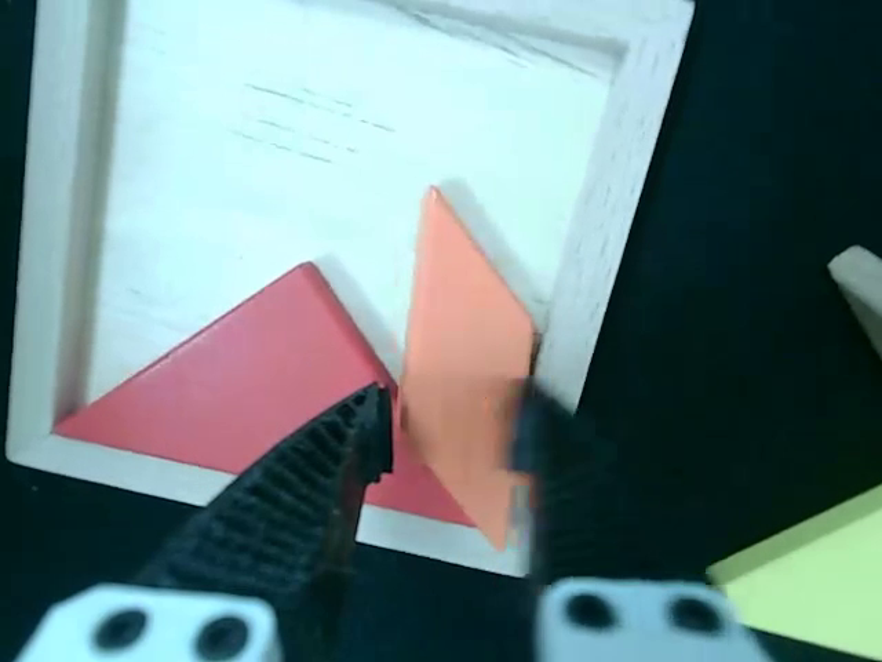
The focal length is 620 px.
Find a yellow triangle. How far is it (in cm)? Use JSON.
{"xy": [812, 578], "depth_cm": 14.5}
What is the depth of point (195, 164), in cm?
13.8
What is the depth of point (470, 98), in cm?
13.1
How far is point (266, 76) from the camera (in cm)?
13.3
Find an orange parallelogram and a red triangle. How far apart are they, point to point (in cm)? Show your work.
Orange parallelogram: pixel (463, 364), depth ~ 13.7 cm
Red triangle: pixel (234, 378), depth ~ 14.2 cm
Difference in the image plane ~ 5.2 cm
Depth difference = 14.2 - 13.7 = 0.5 cm
Total distance = sqrt(difference in the image plane**2 + depth difference**2) = sqrt(5.2**2 + 0.5**2) = 5.2 cm
